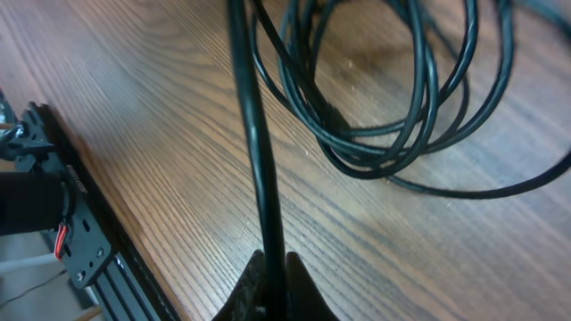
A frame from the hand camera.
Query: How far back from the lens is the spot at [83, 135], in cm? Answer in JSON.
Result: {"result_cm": 36.9}
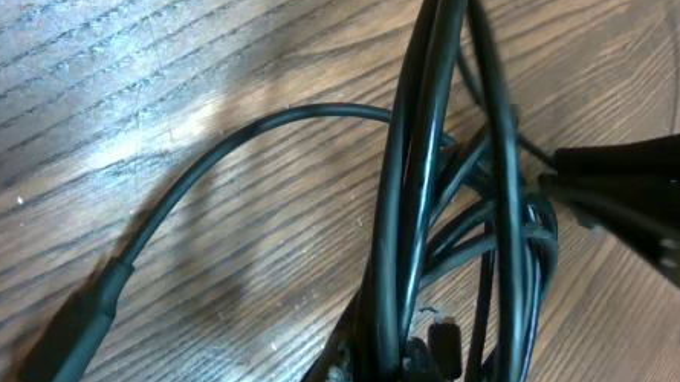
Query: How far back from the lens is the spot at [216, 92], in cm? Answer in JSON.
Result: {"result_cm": 15.8}
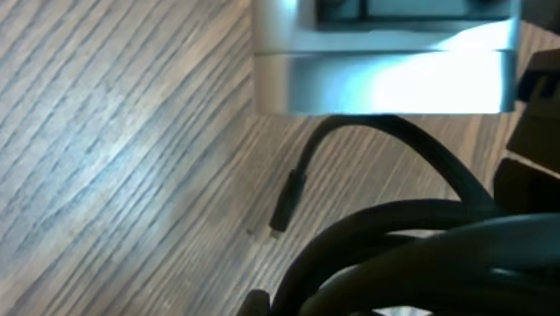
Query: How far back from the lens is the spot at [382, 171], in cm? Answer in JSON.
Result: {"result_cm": 26.1}
